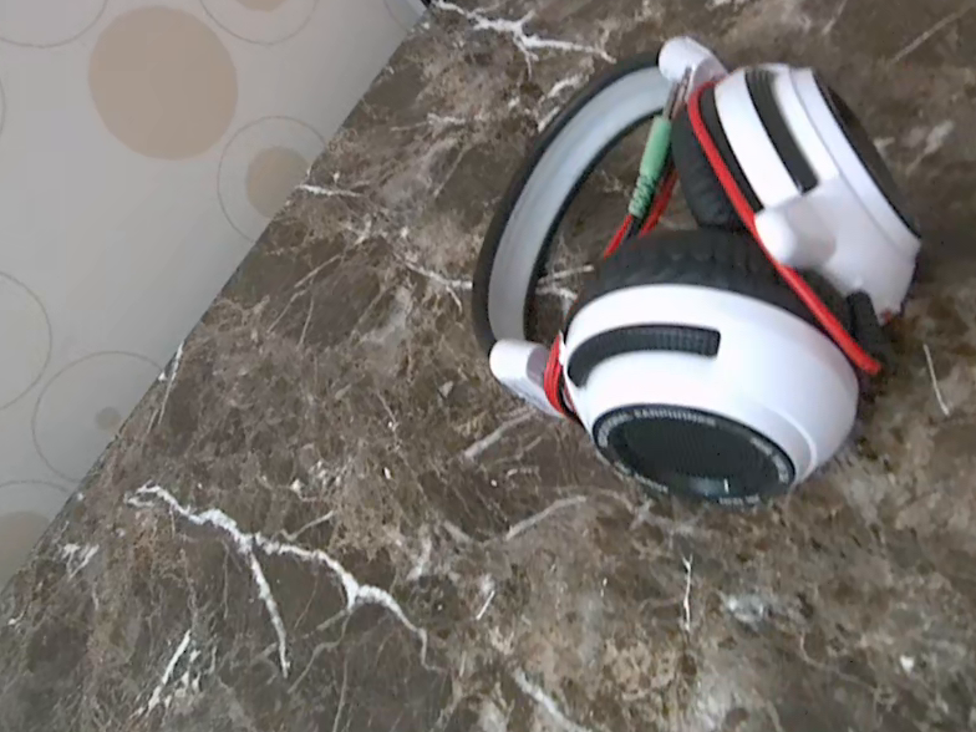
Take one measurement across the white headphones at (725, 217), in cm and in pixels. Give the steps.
Physical size ≈ 13.7 cm
Edge pixels: (604, 456), (802, 68)
Size in the image = √((802 − 604)² + (456 − 68)²) = 436 px
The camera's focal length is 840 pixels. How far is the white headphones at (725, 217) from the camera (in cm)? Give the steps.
Depth = focal length × physical size / size in the image = 840 × 13.7 / 436 = 26.4 cm
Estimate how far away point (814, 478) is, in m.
0.301
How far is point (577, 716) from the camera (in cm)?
30.5
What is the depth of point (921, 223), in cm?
33.0
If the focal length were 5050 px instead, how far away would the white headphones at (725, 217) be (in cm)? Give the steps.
Depth = focal length × physical size / size in the image = 5050 × 13.7 / 436 = 158.7 cm
